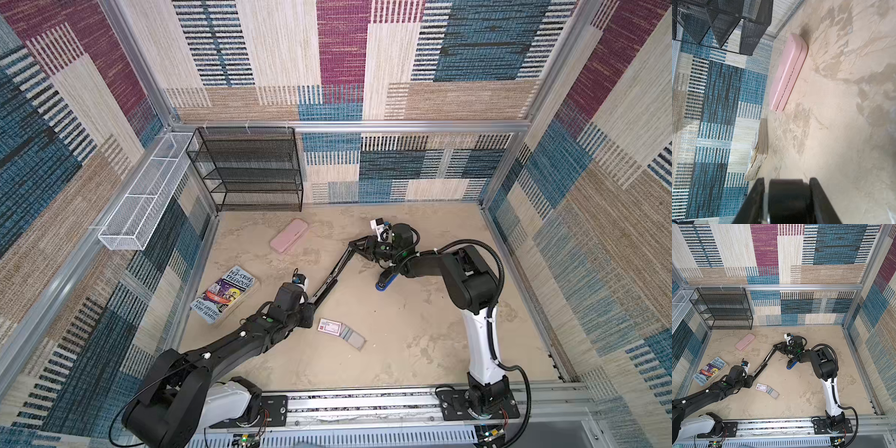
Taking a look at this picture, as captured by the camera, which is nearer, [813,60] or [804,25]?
[813,60]

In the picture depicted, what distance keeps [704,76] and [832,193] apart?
63.4cm

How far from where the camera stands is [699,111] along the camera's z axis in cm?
61.9

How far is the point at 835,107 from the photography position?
0.562ft

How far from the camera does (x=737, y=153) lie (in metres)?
0.70

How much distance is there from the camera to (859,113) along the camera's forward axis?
13.7 centimetres

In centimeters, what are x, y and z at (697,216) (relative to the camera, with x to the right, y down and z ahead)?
(-39.8, 45.1, 68.6)

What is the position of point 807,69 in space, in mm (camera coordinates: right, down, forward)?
(43, -72, 256)

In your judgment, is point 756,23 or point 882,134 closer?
point 882,134

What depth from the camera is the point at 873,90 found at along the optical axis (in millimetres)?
125

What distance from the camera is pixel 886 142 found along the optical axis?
11.1cm

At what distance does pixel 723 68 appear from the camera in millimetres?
623

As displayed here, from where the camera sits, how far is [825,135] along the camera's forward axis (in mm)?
183

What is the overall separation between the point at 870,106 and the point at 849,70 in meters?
0.05

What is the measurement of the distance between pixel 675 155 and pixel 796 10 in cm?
69.5

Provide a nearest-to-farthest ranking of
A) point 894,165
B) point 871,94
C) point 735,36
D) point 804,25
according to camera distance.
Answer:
point 894,165, point 871,94, point 804,25, point 735,36

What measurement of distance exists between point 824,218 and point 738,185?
76.2 centimetres

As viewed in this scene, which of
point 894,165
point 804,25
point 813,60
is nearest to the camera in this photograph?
point 894,165

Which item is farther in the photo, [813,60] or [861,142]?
[813,60]

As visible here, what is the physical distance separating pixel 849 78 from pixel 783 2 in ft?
1.24

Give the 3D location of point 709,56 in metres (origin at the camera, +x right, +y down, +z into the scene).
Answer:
(-0.314, -0.221, 0.599)

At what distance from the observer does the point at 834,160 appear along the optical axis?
0.531 feet

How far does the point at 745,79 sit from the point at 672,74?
272 mm
